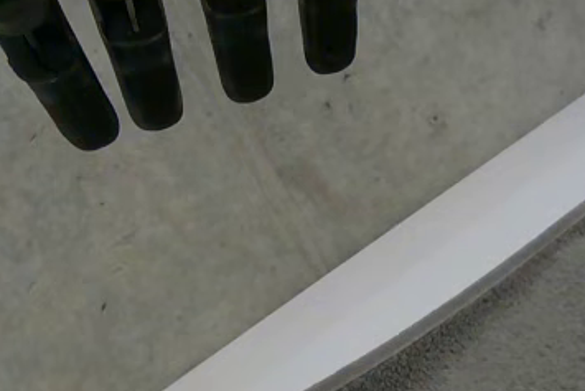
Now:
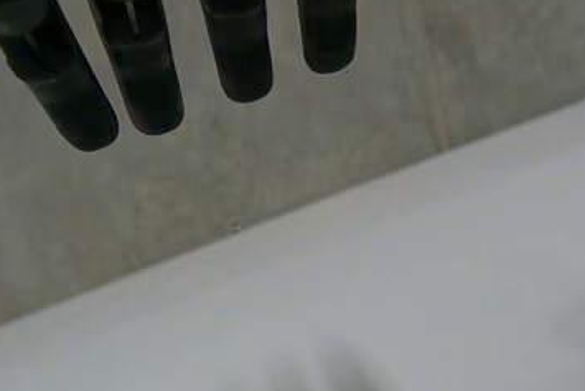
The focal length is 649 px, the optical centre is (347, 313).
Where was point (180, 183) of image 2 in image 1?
[79, 369]
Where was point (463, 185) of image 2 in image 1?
[353, 302]
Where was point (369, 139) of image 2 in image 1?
[253, 281]
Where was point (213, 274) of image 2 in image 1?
out of view
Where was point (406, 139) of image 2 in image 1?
[286, 273]
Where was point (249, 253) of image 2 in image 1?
out of view
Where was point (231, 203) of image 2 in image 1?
[135, 374]
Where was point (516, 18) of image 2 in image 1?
[353, 149]
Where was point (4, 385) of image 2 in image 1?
out of view
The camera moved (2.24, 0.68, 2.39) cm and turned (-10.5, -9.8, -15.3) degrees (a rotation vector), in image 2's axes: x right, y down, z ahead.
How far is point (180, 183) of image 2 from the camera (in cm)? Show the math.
Match in image 1: (79, 369)
Lens distortion: small
Without the rotation = (79, 369) rotated by (10.5, 9.8, 15.3) degrees = (209, 196)
Shift in x = 209 - 180 = 29 px
Pixels from centre = 209 - 347 = -138 px
Depth = (focal length * move right - pixels from centre * move ahead) / shift = (649 * 2.24 - (-138) * 2.39) / 29 = (1453.76 - (-329.82)) / 29 = 1783.58 / 29 = 61.5 cm
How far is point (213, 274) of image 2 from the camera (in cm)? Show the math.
Match in image 1: out of view, so can't triangulate
Estimated depth: about 53.0 cm
